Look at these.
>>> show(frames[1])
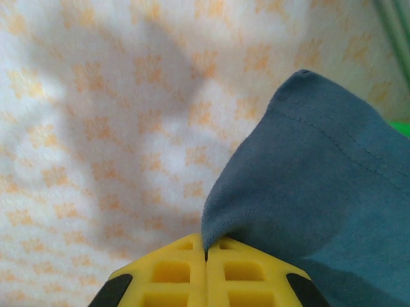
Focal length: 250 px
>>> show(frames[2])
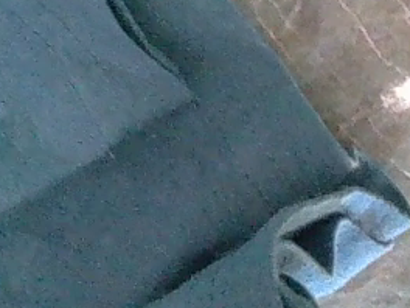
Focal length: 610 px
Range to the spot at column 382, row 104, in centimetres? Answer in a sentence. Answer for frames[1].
It's 53.0cm away.
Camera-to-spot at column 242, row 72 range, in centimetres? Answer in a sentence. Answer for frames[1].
The depth is 43.7cm.
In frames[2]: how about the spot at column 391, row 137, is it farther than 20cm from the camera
No
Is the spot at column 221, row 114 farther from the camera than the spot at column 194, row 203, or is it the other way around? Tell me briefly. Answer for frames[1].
Probably the spot at column 194, row 203.
